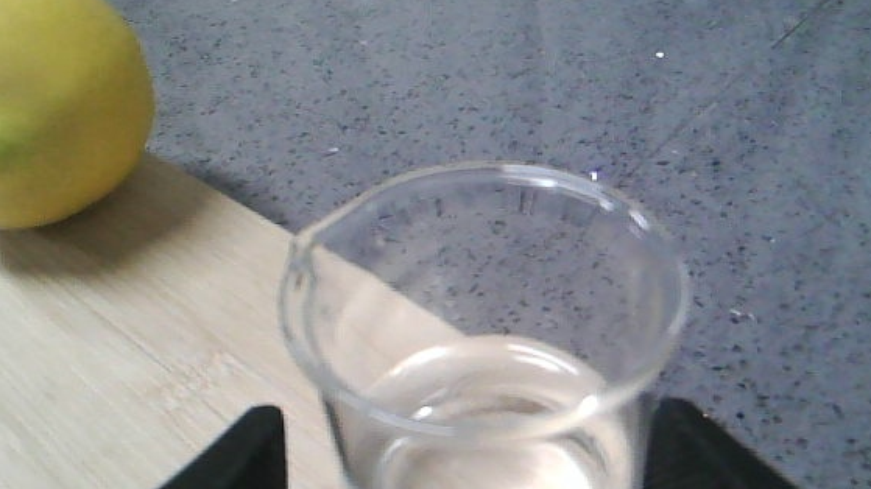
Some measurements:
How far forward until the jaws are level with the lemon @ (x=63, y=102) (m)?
Estimated 0.076 m.

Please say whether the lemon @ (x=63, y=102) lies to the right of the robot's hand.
No

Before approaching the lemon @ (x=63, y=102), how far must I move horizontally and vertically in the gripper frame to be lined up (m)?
The gripper should go 0.092 m to the left and 0.041 m up.

